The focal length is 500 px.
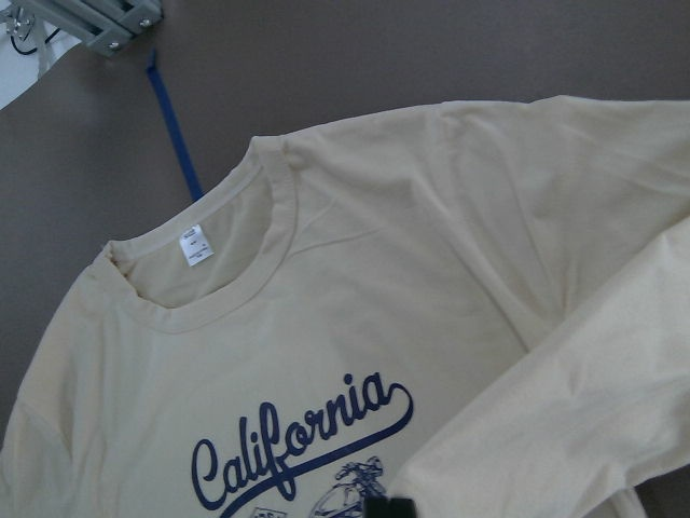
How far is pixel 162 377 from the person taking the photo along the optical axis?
0.375m

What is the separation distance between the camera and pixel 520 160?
0.294 metres

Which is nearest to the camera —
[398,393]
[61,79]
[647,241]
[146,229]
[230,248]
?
[647,241]

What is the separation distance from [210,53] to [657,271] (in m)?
0.330

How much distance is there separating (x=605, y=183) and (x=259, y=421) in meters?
0.263

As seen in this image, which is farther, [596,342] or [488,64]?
[488,64]

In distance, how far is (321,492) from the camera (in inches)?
12.49

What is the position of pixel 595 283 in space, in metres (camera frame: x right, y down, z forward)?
(0.138, 0.014, 0.277)

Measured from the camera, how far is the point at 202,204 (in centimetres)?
37.3

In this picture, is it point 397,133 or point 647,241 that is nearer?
point 647,241

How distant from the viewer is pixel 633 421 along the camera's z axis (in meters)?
0.228

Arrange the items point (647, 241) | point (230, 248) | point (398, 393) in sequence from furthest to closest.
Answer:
1. point (230, 248)
2. point (398, 393)
3. point (647, 241)

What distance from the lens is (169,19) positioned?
394 mm

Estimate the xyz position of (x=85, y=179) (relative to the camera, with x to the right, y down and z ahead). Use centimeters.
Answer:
(-21.8, -6.5, 41.7)

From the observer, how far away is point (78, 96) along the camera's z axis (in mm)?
425

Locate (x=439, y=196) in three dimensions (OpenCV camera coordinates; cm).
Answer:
(5.7, -3.7, 30.6)

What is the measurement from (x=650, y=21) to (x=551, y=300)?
0.165 m

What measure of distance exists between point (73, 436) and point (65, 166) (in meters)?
0.225

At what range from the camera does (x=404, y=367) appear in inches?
12.02

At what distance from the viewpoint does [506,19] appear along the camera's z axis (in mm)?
304

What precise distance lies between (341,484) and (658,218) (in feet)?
0.791

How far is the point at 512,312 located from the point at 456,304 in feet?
0.105

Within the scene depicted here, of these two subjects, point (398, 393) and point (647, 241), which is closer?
point (647, 241)
